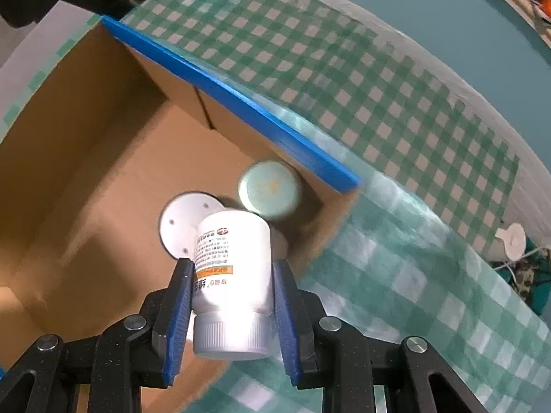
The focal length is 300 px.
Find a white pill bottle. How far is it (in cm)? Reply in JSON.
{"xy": [232, 301], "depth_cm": 9.4}
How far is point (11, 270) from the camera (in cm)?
26.5
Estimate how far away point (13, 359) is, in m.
0.187
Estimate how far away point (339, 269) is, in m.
0.244
